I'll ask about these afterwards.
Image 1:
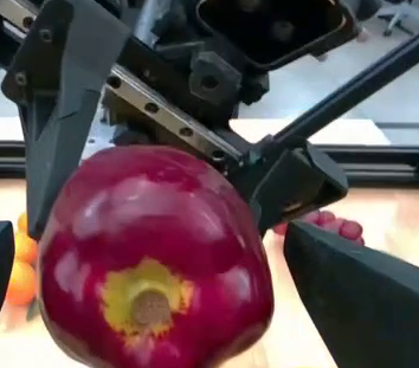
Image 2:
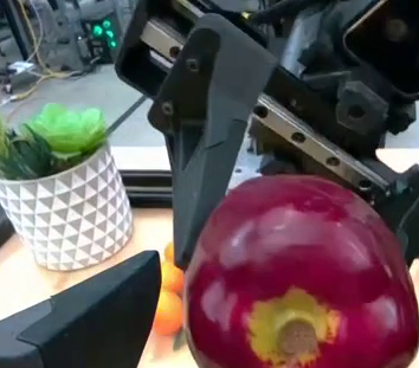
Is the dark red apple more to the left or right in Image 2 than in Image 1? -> Right
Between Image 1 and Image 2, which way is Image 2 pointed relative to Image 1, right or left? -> Left
